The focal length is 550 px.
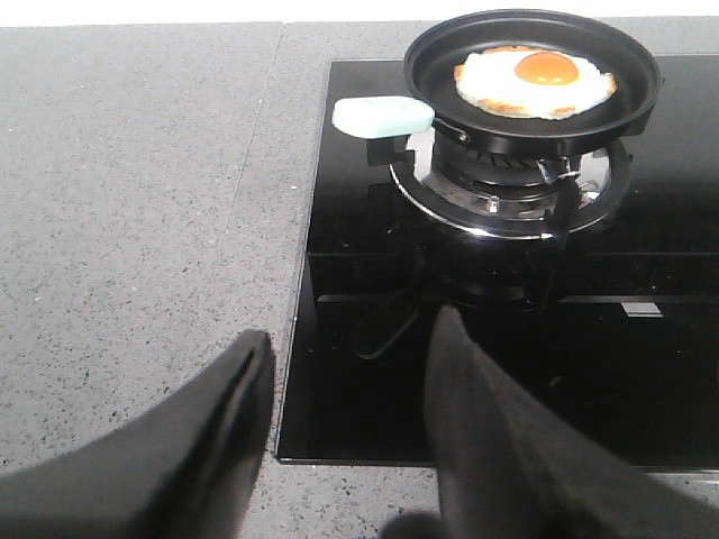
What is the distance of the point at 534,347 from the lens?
1.034 feet

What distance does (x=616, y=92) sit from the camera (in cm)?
37.7

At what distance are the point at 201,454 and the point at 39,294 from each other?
341 millimetres

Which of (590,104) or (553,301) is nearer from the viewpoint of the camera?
(553,301)

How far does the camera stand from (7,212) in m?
0.42

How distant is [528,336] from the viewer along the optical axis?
1.053 feet

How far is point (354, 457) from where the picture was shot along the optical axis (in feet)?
0.90

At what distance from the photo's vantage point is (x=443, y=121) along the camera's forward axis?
0.34m

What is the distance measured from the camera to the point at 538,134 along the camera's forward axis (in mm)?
314

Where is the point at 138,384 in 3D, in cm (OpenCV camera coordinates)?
(-12.5, 7.9, 31.2)

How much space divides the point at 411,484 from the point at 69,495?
9.11 inches

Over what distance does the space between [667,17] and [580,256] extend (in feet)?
1.38

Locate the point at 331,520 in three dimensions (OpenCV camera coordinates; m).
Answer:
(-0.013, 0.128, 0.257)

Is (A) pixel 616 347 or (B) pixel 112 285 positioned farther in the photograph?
(B) pixel 112 285

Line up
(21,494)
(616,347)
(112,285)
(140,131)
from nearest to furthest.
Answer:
(21,494), (616,347), (112,285), (140,131)

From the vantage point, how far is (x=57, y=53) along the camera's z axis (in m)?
0.60

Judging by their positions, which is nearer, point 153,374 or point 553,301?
point 153,374

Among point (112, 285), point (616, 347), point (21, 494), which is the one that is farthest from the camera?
point (112, 285)

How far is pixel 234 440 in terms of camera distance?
0.09 metres

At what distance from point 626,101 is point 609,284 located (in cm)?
12.2

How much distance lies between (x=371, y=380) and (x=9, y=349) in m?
0.22

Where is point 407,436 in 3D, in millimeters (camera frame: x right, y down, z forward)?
(24, 98, 282)

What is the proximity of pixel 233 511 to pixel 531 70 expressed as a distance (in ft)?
1.20
